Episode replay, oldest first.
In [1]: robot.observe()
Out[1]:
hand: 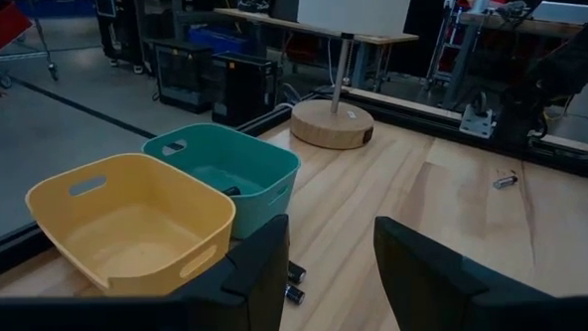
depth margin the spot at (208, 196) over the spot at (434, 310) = 8.4 in.
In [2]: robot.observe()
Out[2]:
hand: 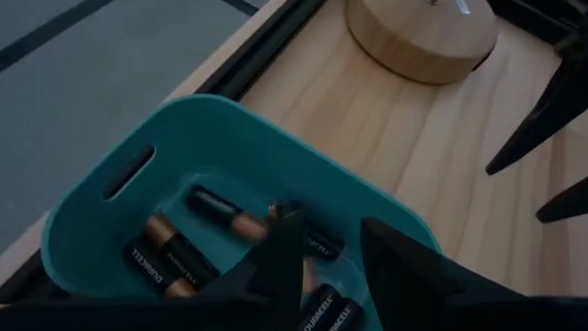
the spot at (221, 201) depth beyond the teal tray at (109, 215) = 1.4 in.
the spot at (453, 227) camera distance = 8.6 in.
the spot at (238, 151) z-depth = 7.3 in.
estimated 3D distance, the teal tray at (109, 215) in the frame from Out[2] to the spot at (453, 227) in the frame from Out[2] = 8.2 in.
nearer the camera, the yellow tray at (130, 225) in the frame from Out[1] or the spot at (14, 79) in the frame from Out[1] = The yellow tray at (130, 225) in the frame from Out[1].
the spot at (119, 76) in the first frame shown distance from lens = 140.6 in.
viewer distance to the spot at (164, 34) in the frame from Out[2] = 50.1 in.
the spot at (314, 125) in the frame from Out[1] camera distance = 19.8 in.
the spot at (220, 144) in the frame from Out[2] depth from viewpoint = 7.3 in.
